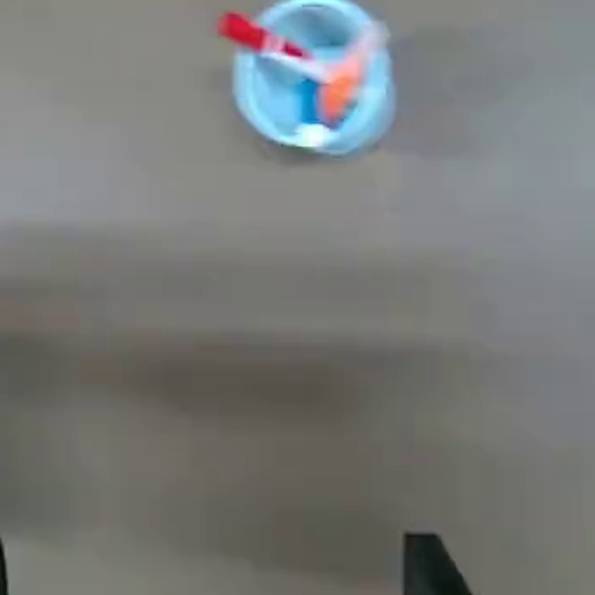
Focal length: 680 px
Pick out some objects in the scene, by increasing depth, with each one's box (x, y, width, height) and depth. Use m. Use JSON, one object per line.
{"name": "red marker", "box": [218, 12, 93, 47], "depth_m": 0.393}
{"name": "orange marker", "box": [318, 23, 69, 99], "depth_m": 0.427}

